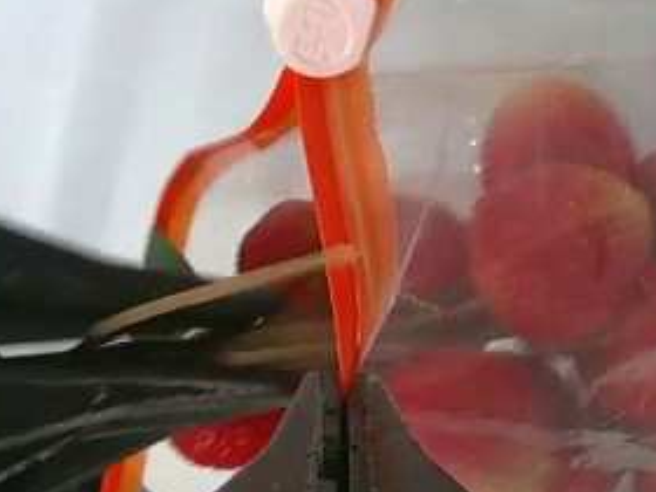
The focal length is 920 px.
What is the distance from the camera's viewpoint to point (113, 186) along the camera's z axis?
0.604 metres

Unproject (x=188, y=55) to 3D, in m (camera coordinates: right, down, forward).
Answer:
(-0.084, -0.114, 0.548)

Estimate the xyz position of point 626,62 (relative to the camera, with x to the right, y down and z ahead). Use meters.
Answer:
(0.121, -0.076, 0.373)

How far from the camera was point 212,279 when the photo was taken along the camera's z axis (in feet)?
0.623

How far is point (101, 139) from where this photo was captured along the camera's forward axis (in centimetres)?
61.0

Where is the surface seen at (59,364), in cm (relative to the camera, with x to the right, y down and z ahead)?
(-5.1, 2.2, 17.4)

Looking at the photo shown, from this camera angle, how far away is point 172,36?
0.558 meters

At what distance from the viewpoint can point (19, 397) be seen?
16.3 cm

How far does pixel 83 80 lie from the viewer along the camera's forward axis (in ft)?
2.043

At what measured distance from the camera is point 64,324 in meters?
0.181

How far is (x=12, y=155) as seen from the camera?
27.22 inches

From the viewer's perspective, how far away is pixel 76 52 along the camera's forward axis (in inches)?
24.72
